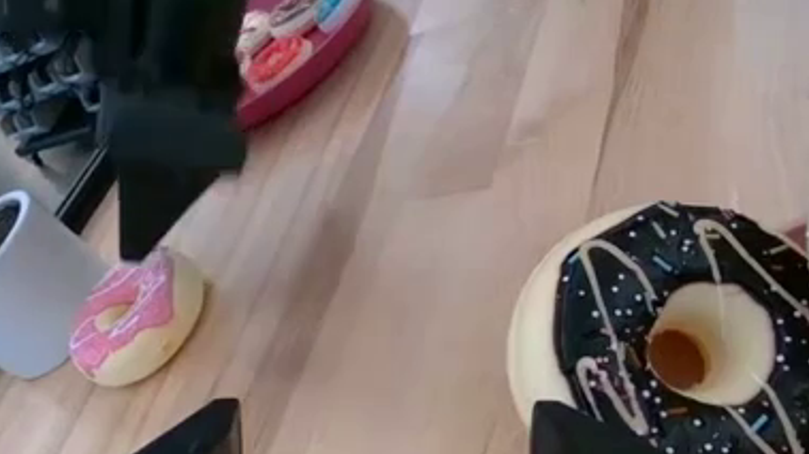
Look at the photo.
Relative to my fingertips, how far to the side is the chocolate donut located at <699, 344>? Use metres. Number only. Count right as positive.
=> 0.083
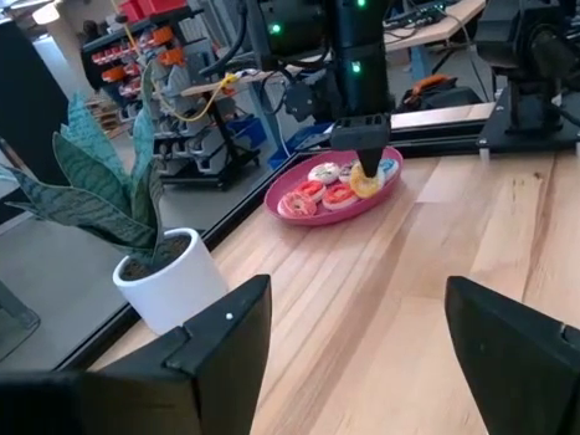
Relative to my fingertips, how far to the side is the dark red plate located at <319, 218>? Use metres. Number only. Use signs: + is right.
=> -0.018
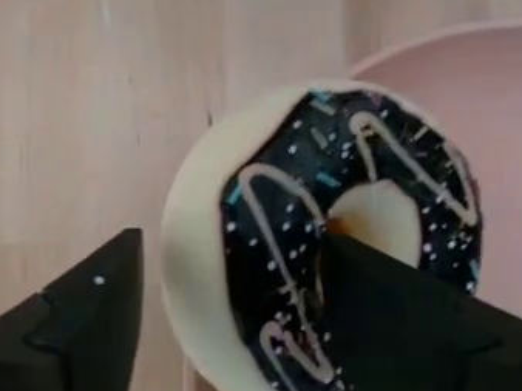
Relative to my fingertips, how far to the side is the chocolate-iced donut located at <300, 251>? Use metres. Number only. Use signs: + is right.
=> 0.012
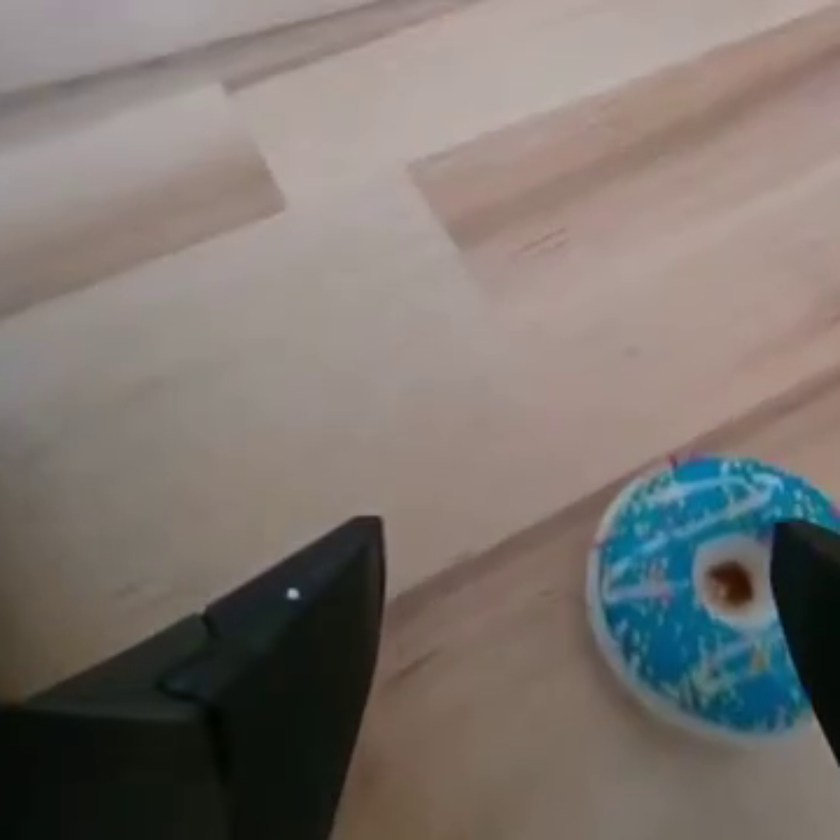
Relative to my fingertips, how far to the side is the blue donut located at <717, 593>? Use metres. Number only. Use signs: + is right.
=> 0.024
